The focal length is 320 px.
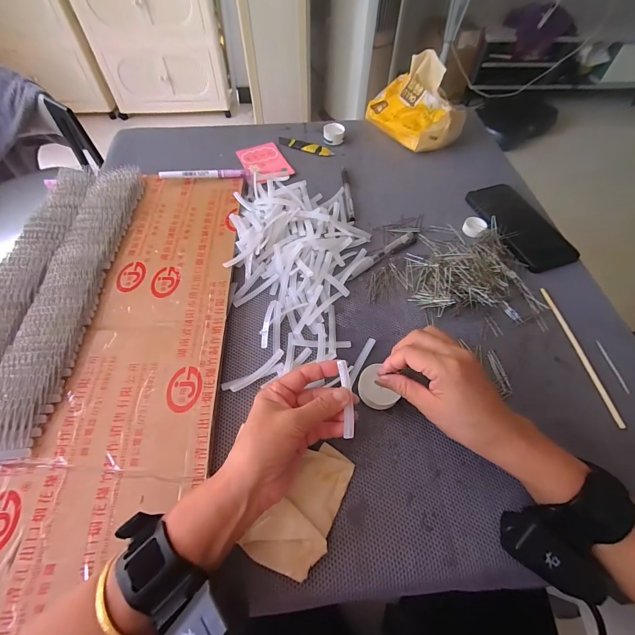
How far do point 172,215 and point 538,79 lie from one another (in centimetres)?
260.0

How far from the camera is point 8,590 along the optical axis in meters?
0.239

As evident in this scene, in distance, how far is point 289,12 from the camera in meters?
2.063

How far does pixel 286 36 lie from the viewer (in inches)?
84.49

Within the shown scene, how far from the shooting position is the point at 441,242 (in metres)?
0.444

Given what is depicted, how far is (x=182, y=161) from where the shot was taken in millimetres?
553

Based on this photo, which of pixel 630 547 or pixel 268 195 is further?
pixel 268 195

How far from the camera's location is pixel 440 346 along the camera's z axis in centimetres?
27.3

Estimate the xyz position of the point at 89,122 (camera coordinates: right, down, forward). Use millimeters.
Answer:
(-1419, -1214, 1984)

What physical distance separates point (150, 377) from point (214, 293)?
116mm

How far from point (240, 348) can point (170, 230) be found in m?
0.207

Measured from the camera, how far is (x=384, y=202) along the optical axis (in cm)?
49.3

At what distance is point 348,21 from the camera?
63.71 inches

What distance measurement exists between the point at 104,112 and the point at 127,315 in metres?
2.292

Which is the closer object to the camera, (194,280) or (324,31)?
(194,280)

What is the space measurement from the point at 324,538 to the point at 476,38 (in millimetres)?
2555

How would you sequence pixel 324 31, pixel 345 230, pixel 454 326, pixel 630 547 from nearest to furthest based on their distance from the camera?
pixel 630 547
pixel 454 326
pixel 345 230
pixel 324 31

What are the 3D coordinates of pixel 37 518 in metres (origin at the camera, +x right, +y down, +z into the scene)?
(-0.231, 0.166, 0.263)

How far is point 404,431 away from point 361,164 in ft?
1.421

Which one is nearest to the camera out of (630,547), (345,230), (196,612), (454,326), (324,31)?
(196,612)

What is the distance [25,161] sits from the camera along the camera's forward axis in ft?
3.582

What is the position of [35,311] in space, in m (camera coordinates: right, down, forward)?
(-0.312, -0.007, 0.352)

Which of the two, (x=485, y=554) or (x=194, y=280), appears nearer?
(x=485, y=554)
